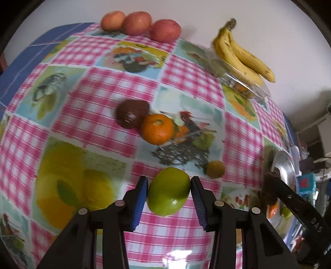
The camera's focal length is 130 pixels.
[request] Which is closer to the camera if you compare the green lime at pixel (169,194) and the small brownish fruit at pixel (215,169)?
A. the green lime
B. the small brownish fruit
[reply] A
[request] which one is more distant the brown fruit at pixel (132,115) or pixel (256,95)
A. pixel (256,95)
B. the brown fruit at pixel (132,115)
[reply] A
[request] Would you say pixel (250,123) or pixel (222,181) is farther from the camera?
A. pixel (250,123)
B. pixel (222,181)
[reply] A
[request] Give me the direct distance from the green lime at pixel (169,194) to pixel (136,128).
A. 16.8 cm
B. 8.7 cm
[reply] B
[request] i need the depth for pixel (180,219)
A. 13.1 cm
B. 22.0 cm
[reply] A
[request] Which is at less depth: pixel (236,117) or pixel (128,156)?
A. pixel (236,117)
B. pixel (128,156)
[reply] B
